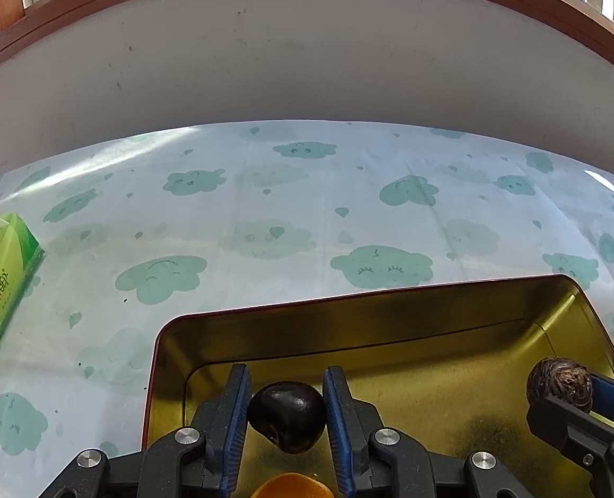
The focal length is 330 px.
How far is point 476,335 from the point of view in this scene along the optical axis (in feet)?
0.591

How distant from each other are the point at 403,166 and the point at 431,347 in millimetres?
211

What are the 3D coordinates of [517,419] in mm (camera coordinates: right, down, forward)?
(124, 92, 140)

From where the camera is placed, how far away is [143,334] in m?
0.179

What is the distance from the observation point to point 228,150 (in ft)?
1.140

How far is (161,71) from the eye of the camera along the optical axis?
0.446m

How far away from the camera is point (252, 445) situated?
0.134m

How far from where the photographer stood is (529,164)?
1.208 ft

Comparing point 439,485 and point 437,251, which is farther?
point 437,251

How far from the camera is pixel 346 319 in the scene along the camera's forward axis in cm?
15.2

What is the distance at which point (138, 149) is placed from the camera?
0.367m

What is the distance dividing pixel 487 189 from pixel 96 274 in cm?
37.6

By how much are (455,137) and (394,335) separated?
0.342 meters

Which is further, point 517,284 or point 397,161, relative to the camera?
point 397,161

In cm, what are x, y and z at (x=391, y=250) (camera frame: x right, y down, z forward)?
(6.2, 0.0, 23.5)

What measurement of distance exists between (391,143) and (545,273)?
0.729 feet

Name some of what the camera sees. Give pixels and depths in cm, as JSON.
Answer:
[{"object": "table", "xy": [284, 227], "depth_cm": 25.2}, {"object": "shiny dark fruit", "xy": [286, 415], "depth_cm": 9.5}]

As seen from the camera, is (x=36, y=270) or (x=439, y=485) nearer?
(x=439, y=485)
